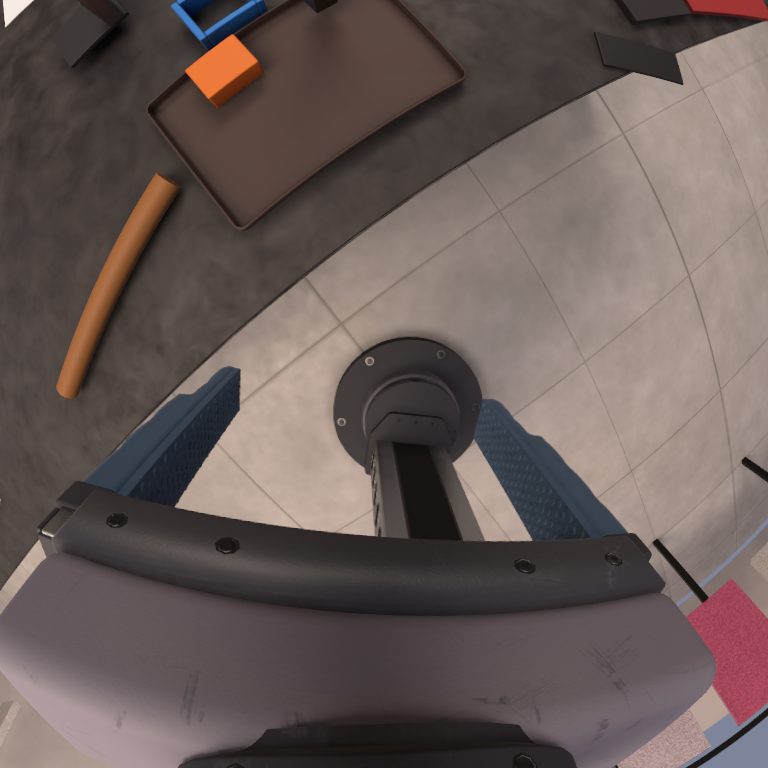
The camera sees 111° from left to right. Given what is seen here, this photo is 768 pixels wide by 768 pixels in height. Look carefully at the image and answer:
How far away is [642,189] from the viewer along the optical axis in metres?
1.082

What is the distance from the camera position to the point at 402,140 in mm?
340

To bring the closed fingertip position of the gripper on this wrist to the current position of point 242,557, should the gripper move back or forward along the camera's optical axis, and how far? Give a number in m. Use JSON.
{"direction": "back", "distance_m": 0.144}

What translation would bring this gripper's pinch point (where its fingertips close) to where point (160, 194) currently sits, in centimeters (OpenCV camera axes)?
(-20.4, -19.5, 10.5)

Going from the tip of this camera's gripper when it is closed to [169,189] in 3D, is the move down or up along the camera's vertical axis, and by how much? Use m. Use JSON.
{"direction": "up", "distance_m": 0.200}

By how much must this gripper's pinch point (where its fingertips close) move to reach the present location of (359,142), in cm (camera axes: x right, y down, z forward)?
(-1.1, -23.7, 11.7)

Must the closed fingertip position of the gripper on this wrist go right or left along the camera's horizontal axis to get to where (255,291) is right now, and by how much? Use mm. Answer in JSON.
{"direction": "left", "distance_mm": 118}

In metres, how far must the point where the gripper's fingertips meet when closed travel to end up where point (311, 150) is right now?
0.276

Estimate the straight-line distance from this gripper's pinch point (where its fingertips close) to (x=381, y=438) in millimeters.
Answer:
946

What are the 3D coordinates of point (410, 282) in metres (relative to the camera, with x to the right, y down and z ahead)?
(0.079, -0.303, 1.158)

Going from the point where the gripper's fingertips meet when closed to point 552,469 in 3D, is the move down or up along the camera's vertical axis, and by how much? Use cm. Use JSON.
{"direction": "down", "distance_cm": 2.1}

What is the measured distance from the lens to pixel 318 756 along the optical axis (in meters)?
0.028

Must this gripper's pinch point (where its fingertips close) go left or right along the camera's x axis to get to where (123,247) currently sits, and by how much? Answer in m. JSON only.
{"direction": "left", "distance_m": 0.250}

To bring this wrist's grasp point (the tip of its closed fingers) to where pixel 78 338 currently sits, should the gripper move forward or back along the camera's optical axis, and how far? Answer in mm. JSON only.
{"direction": "forward", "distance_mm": 140}

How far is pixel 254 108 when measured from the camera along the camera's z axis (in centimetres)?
31.5

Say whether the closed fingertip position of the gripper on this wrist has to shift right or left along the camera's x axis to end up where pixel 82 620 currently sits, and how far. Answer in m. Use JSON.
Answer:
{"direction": "left", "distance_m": 0.033}

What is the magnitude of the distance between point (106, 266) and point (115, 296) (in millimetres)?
35

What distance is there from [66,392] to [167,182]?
0.890 feet

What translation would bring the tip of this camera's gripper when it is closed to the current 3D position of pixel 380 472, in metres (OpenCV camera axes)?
(0.003, 0.209, 0.764)

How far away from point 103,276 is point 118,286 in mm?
21
